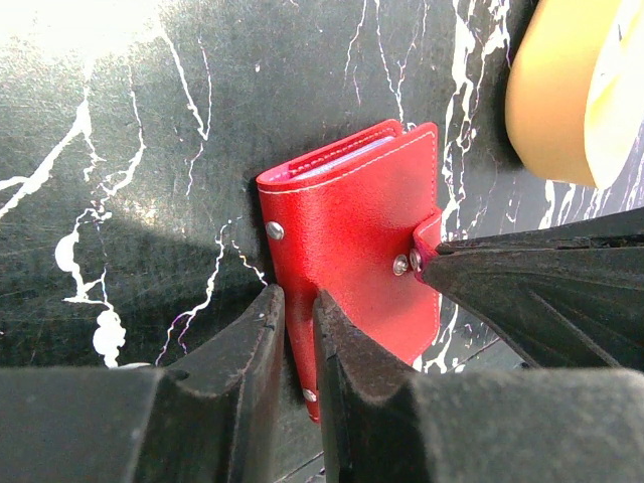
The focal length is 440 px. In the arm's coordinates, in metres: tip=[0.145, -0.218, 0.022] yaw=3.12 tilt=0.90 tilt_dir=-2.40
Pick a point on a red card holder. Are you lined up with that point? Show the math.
Red card holder: at (347, 198)
Where the gripper would land, going straight down: (296, 297)
Error right in the picture: about 0.013 m
Error up in the picture: about 0.034 m
Picture right, in the arm's axes = (cos(yaw), sin(yaw)) = (cos(3.12), sin(3.12)) = (-1.000, 0.022)
Picture up, in the arm's axes = (-sin(yaw), cos(yaw)) = (-0.022, -1.000)
Move = error right * picture right + error up * picture up = 0.013 * (-1.000, 0.022) + 0.034 * (-0.022, -1.000) = (-0.014, -0.034) m
New position = tip + move = (0.145, -0.218) + (-0.014, -0.034) = (0.131, -0.252) m
Length of the move = sqrt((-0.014)^2 + (-0.034)^2) = 0.037 m
Lined up (within 0.02 m)? 0.037 >= 0.02, so no
